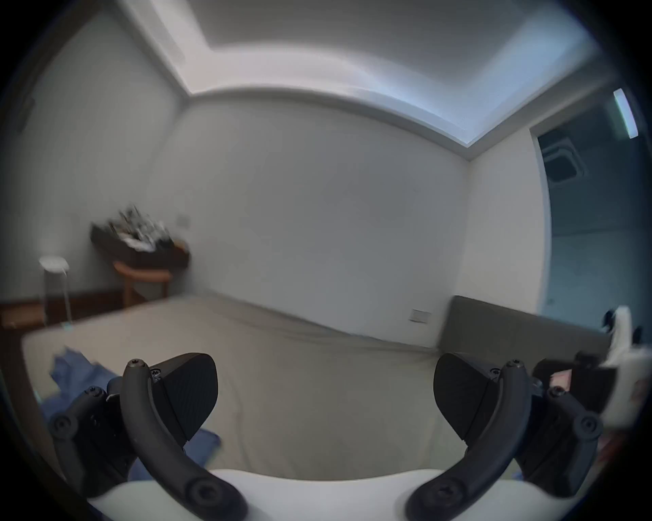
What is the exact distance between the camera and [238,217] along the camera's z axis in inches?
56.00

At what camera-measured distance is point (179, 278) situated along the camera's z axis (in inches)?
55.90

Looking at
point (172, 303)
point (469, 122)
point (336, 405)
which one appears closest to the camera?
point (336, 405)

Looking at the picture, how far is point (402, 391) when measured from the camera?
0.739 metres

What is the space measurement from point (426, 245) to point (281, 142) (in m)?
1.494

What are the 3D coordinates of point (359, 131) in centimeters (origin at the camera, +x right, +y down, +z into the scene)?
(29.4, -114.0, 143.0)

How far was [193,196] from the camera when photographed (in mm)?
1409

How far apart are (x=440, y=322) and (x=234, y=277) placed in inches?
69.94

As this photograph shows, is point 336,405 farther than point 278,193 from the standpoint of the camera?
No

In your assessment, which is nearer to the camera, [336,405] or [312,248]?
[336,405]

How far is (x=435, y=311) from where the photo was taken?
1441 mm

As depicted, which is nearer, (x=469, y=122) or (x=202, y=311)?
(x=202, y=311)

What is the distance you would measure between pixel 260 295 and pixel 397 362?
1.100m

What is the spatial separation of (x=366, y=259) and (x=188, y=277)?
1528 millimetres

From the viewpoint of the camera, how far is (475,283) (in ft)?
3.952

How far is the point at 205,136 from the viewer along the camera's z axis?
1393 millimetres

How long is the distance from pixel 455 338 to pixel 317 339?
1.050 meters

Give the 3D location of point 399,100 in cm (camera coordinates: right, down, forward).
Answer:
(70.0, -154.1, 133.0)

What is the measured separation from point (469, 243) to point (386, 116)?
134.6 centimetres

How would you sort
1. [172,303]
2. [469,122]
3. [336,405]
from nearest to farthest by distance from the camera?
[336,405], [172,303], [469,122]

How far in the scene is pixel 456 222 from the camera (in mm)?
1454

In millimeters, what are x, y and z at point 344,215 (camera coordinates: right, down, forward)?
(136, -346, 1435)

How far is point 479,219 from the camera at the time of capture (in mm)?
1301
